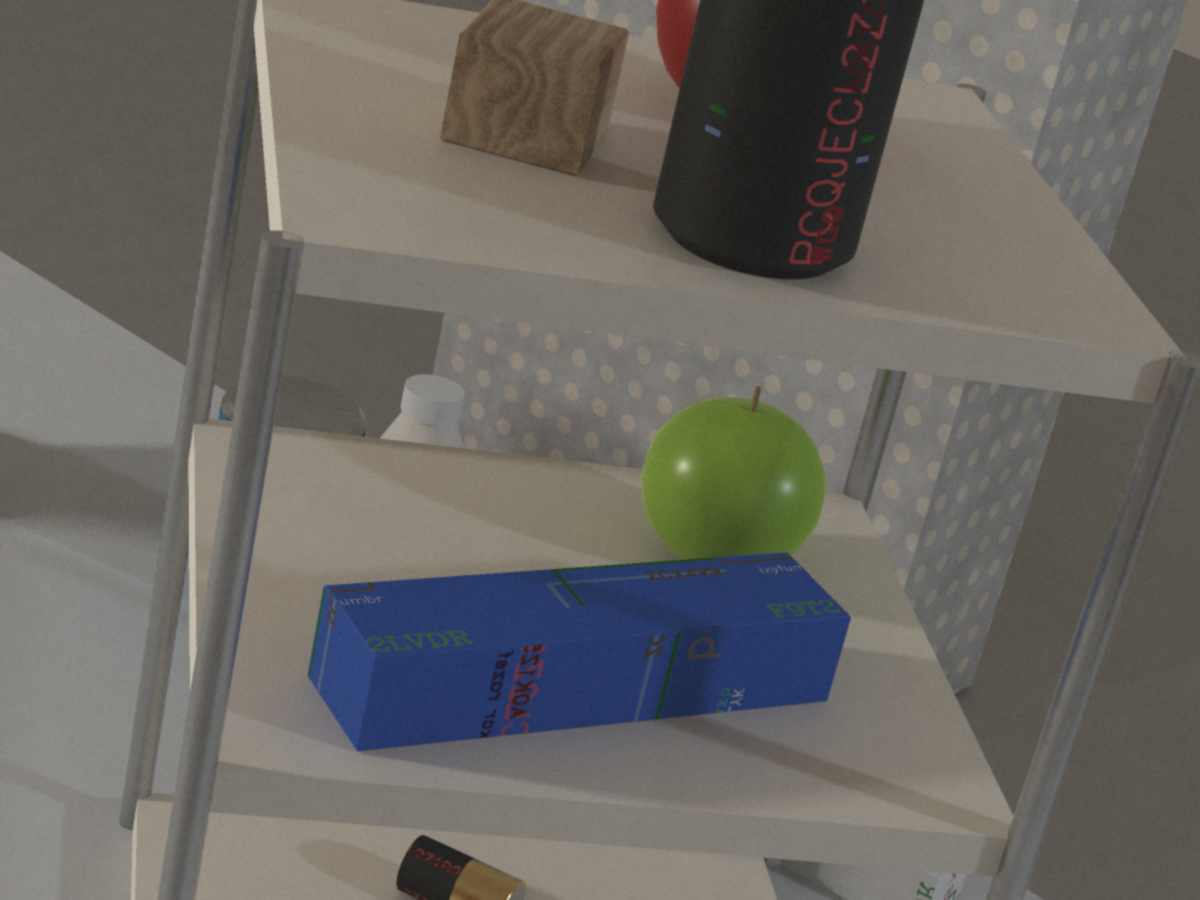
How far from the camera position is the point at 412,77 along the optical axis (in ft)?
2.927

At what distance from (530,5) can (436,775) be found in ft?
0.861

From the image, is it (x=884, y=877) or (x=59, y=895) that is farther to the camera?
(x=884, y=877)

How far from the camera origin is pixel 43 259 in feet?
11.363

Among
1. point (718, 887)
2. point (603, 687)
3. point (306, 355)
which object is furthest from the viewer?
point (306, 355)

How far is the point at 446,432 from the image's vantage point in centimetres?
125.8

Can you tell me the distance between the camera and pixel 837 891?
3.897 ft

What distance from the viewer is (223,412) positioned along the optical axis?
1267 mm

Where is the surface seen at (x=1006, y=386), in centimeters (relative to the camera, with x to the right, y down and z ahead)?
(42.4, -6.6, 264.7)

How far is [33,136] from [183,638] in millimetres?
2724

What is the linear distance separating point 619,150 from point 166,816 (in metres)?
0.407

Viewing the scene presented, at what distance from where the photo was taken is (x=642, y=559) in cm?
100.9

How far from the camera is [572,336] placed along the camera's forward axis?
9.499 feet

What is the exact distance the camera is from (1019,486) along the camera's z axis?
9.147 feet

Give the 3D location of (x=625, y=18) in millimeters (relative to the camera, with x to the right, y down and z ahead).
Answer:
(28, -467, 2745)

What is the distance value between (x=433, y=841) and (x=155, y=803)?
128 mm

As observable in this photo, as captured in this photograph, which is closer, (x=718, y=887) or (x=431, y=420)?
(x=718, y=887)
